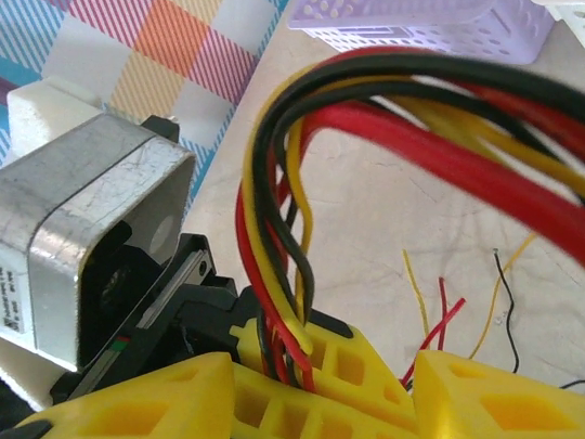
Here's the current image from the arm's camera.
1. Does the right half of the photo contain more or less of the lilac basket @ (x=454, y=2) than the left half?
more
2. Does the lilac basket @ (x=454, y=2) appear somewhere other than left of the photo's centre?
yes
